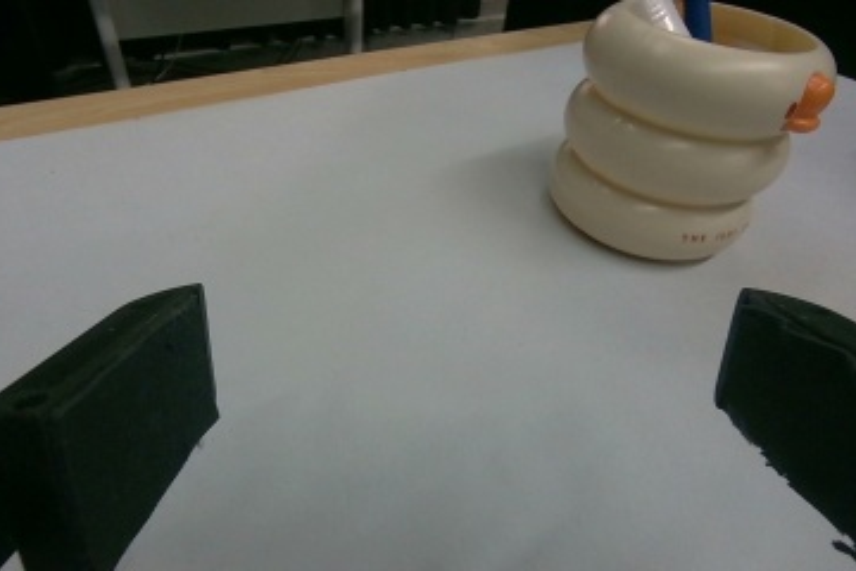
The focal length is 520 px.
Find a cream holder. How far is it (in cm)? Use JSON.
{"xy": [688, 108], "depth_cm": 20.4}
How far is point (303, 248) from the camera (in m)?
0.240
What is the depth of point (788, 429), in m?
0.073
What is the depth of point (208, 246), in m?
0.236
